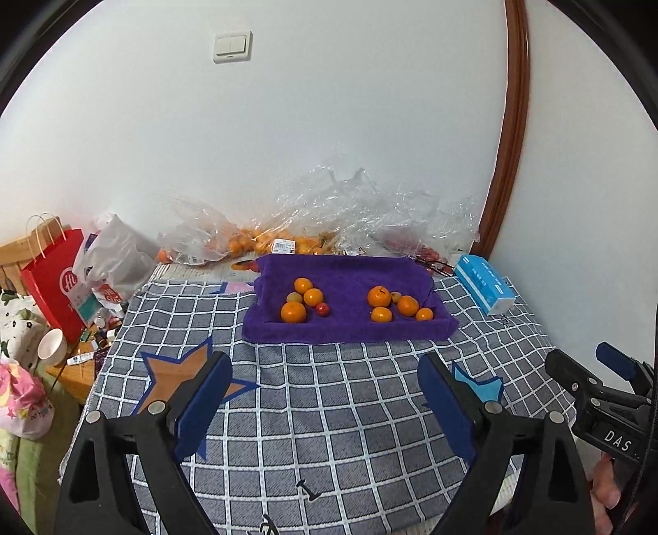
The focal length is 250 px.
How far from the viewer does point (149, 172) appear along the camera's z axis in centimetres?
49.2

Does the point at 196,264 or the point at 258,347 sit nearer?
the point at 258,347

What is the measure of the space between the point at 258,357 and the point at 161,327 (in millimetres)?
192

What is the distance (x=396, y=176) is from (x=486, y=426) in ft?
2.16

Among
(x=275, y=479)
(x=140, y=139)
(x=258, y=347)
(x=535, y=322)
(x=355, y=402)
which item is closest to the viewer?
(x=275, y=479)

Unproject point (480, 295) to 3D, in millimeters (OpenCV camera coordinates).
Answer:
(352, 21, 494)

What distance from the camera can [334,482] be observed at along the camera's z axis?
225 mm

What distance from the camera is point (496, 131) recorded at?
53.5 centimetres

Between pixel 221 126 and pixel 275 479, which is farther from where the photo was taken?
pixel 221 126

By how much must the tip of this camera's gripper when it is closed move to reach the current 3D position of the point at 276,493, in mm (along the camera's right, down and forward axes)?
(-52, 194, 76)

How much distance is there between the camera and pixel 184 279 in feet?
1.60

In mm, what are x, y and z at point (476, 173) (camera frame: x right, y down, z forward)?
(467, -344, 620)

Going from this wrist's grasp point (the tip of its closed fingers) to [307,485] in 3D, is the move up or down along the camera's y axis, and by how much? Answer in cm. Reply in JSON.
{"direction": "down", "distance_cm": 18.8}

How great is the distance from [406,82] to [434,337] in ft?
1.97

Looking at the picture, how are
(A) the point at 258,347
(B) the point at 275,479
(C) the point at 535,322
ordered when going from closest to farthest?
1. (B) the point at 275,479
2. (A) the point at 258,347
3. (C) the point at 535,322

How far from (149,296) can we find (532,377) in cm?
77.6

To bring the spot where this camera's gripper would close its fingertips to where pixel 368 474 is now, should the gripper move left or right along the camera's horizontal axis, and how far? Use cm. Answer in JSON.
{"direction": "right", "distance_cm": 5.3}

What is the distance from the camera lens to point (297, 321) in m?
0.41

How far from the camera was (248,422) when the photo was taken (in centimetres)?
27.2

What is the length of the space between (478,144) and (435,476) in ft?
2.65

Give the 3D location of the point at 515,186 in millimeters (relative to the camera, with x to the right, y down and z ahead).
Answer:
(595, -308, 576)

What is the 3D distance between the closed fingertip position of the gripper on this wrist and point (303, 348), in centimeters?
26.4

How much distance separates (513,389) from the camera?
1.057ft

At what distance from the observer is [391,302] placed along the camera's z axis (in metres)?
0.49

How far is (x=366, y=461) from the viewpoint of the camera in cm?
24.7

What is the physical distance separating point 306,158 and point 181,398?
594 mm

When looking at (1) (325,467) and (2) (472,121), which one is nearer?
(1) (325,467)
